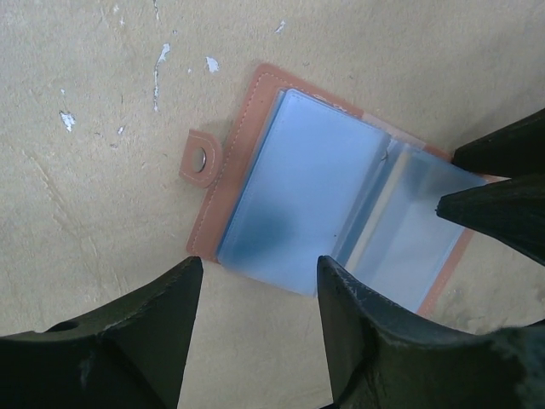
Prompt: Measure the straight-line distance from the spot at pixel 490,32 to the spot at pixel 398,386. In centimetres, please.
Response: 19.4 centimeters

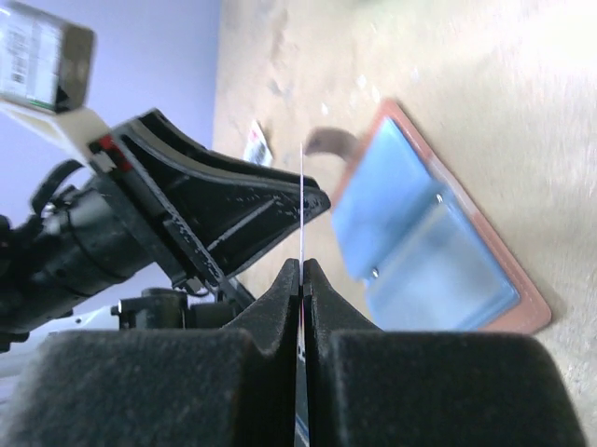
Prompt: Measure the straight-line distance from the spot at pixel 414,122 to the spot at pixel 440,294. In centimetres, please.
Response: 10.5 centimeters

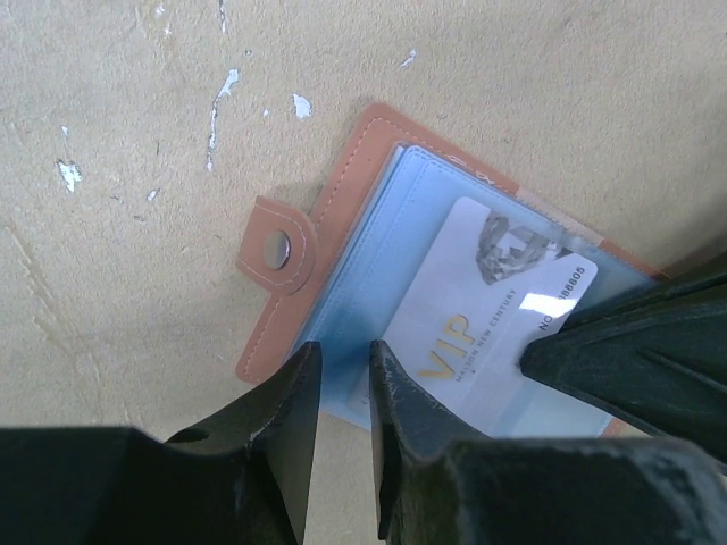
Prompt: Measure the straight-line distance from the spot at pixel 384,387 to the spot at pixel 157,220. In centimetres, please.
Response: 8.9 centimeters

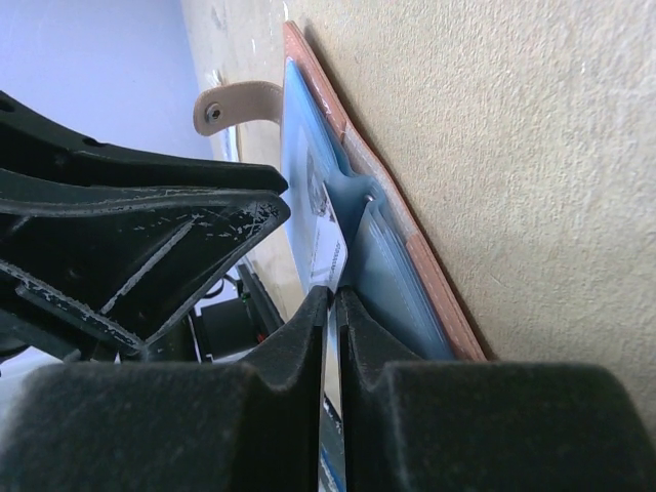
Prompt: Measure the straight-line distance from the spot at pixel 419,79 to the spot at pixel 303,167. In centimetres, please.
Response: 6.8 centimeters

